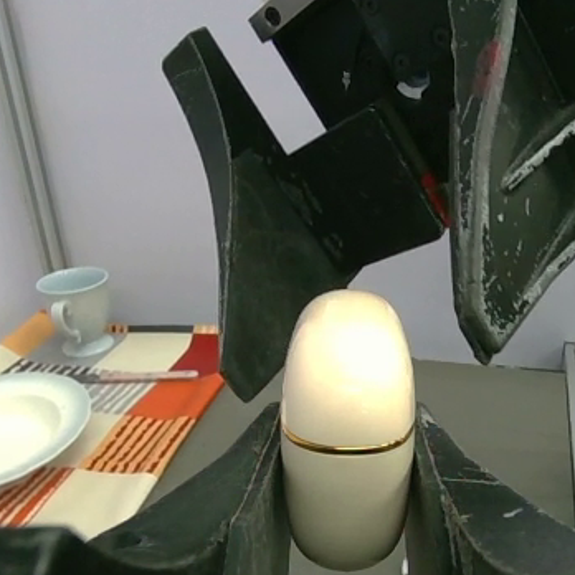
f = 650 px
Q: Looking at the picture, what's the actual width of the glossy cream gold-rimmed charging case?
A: ~22 mm
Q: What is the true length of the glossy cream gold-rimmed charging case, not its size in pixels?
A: ~51 mm
